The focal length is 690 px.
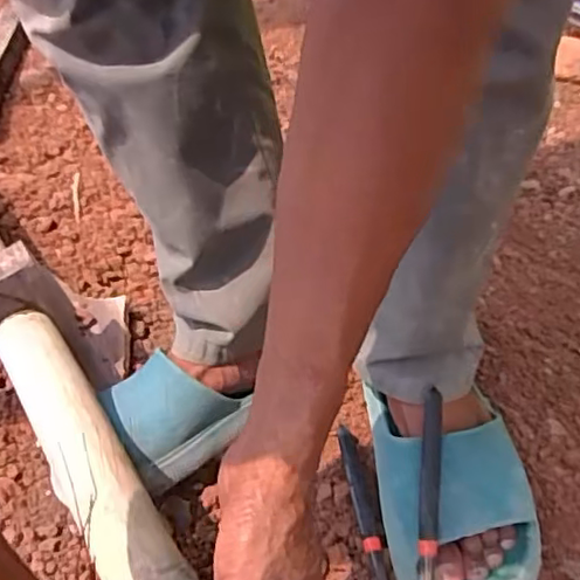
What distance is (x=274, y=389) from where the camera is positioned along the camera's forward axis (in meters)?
0.351

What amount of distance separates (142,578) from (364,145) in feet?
1.058

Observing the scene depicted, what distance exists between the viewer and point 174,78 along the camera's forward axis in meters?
0.510

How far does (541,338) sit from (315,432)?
1.514 ft

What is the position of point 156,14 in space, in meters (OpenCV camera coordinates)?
(-0.088, -0.181, 0.500)

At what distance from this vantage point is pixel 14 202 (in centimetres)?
96.9

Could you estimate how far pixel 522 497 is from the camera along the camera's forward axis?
1.740ft

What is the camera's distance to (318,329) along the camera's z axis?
333mm

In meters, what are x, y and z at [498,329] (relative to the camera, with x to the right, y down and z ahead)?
(0.229, 0.047, 0.740)

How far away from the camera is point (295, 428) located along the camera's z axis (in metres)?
0.345

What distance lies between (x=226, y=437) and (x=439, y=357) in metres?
0.212

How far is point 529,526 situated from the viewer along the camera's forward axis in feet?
1.743

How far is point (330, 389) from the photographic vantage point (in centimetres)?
34.0

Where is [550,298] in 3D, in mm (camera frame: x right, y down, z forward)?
(297, 15, 773)

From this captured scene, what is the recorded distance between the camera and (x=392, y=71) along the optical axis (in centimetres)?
29.2
